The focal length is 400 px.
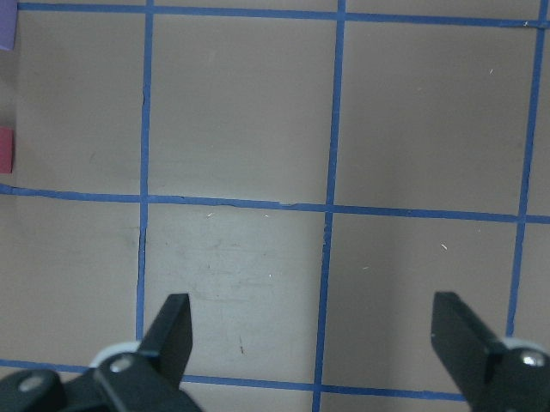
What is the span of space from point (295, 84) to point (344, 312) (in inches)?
11.69

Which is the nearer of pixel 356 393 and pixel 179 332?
pixel 179 332

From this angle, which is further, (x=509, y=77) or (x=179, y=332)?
(x=509, y=77)

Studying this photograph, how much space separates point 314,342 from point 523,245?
29.2cm

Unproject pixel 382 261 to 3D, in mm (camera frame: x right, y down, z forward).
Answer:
(132, 72, 506)

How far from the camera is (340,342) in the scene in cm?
50.9

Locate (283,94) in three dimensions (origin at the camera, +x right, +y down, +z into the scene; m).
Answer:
(0.006, -0.141, 0.506)

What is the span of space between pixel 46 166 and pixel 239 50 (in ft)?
0.96

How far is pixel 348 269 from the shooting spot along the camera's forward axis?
19.98 inches

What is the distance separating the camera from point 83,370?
1.719 feet

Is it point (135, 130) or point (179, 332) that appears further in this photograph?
point (135, 130)

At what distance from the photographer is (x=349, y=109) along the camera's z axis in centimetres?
50.3

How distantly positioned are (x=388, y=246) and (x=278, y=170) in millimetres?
171

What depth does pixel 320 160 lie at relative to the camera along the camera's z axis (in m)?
0.51

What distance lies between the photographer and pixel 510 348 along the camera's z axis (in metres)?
0.12

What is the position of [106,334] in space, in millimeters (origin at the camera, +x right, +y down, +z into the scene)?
(-226, 170, 522)

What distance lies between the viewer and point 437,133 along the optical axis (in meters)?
0.50

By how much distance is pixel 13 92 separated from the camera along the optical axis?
1.696ft

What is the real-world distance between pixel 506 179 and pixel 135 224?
1.569 ft

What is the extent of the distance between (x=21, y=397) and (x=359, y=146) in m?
0.46

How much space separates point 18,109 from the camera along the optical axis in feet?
1.70
